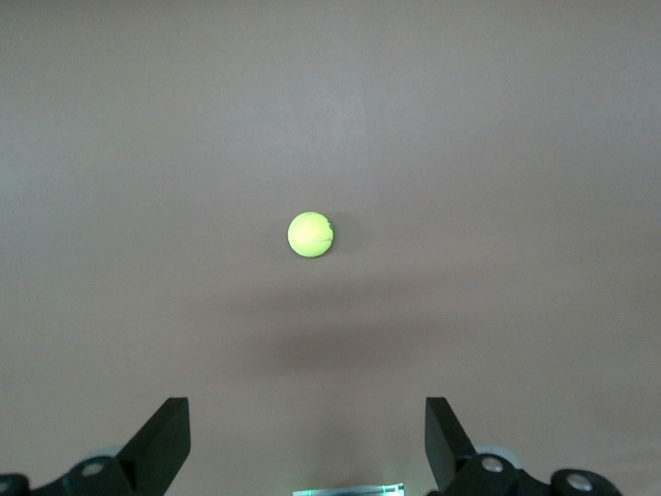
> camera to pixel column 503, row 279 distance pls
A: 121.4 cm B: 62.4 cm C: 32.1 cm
B
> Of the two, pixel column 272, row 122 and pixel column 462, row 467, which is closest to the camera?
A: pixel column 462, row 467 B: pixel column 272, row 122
A
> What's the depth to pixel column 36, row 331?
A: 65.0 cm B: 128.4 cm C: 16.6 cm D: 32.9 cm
A
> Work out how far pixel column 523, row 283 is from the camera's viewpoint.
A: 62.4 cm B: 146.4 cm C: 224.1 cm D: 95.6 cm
A
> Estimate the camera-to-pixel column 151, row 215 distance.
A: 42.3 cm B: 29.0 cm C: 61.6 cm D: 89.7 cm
C
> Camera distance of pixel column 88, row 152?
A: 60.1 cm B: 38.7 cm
A
